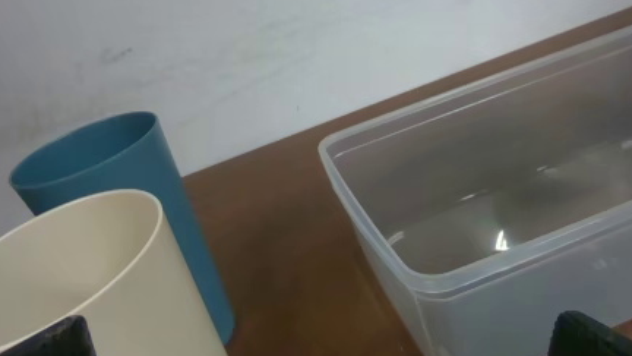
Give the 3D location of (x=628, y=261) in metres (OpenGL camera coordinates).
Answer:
(0.170, -0.045, -0.253)

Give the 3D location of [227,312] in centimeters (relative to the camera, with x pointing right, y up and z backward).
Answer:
(-6.7, -10.2, -36.4)

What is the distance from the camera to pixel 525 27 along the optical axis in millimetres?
698

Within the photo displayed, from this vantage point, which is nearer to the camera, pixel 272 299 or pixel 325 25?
pixel 272 299

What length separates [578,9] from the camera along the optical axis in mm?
711

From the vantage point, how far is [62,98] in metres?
0.57

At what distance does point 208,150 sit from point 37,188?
14.75 inches

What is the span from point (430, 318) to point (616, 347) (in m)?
0.17

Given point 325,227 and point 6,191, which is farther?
point 6,191

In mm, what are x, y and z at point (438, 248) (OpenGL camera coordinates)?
(97, -56, -377)

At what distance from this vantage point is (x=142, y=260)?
17.2 cm

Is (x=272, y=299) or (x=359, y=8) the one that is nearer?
(x=272, y=299)

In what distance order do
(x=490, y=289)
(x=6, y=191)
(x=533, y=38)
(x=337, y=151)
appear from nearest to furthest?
(x=490, y=289), (x=337, y=151), (x=6, y=191), (x=533, y=38)

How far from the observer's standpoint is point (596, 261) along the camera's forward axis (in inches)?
9.63

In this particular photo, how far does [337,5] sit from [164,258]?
504 mm

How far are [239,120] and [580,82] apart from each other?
0.41m

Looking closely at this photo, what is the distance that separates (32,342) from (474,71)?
27.20 inches

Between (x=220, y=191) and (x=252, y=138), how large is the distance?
0.353 ft

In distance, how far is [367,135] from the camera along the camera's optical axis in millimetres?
364

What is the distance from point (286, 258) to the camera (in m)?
0.42

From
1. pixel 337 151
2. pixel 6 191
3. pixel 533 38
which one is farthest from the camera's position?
pixel 533 38

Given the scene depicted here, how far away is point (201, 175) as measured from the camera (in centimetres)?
63.4

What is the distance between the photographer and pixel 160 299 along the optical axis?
0.586 ft
